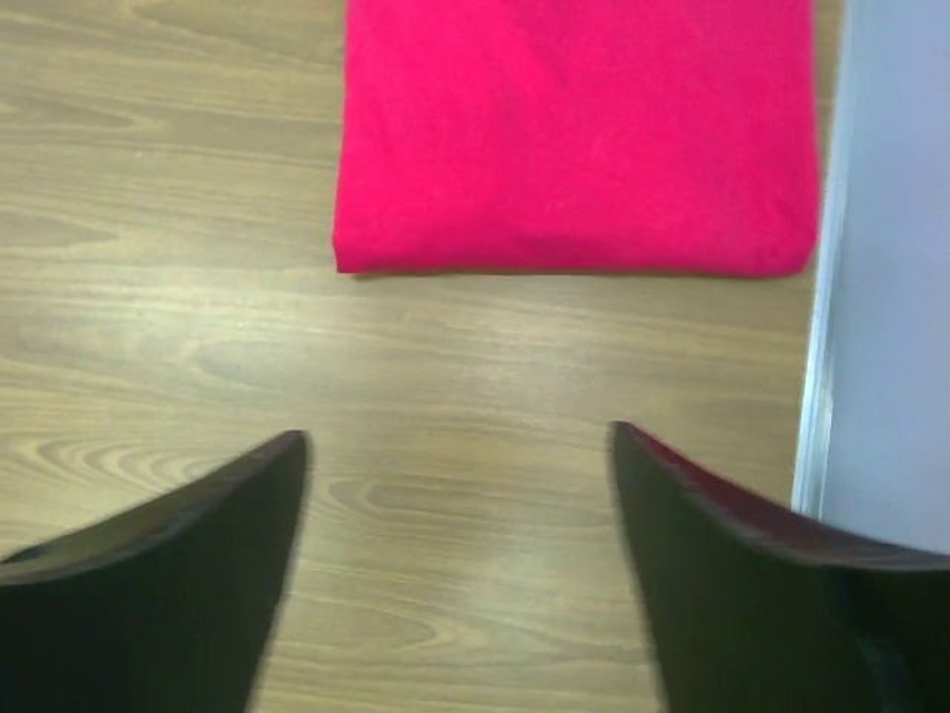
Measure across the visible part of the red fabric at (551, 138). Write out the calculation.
True span: about 26.8 cm
Edge pixels: (345, 138), (815, 138)
Apparent span = 815 - 345 = 470 px
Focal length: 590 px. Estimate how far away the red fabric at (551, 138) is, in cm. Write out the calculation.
Depth = focal length * true span / apparent span = 590 * 26.8 / 470 = 33.6 cm
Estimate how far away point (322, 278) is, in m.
0.354
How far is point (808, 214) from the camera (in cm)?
33.1
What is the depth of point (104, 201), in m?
0.358
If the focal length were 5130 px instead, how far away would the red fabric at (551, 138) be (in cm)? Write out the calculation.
Depth = focal length * true span / apparent span = 5130 * 26.8 / 470 = 292.5 cm
